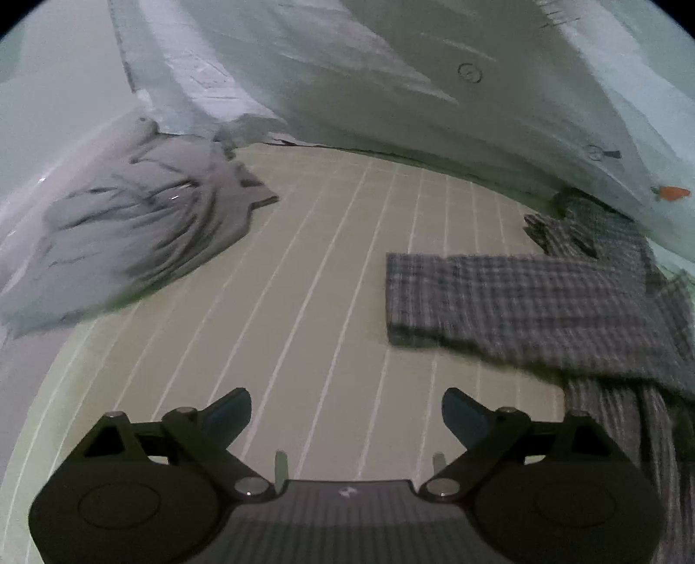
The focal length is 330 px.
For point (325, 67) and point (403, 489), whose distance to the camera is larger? point (325, 67)
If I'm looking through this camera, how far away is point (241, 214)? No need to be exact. roughly 32 centimeters
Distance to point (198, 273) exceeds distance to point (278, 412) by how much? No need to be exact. roughly 7 centimeters
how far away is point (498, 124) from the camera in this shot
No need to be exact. roughly 33 centimeters
